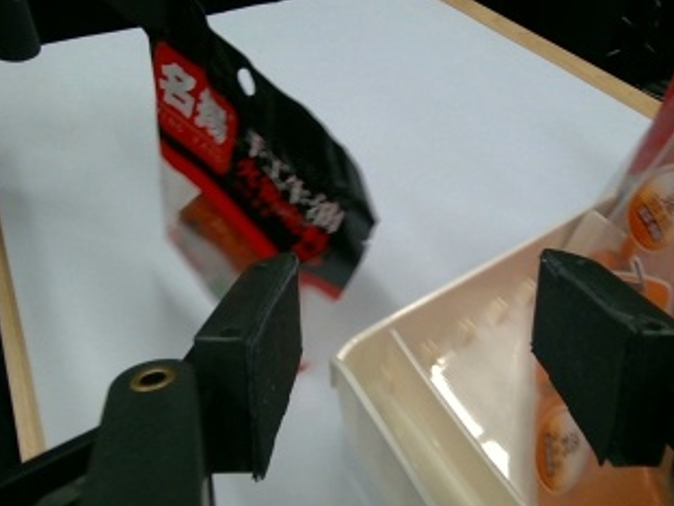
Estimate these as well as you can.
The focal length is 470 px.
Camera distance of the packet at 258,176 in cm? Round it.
18

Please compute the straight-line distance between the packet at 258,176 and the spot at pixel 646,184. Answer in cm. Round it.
15

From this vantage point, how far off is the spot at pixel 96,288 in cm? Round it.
29

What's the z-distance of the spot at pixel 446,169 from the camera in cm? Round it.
36

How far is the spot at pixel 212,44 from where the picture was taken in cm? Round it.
16

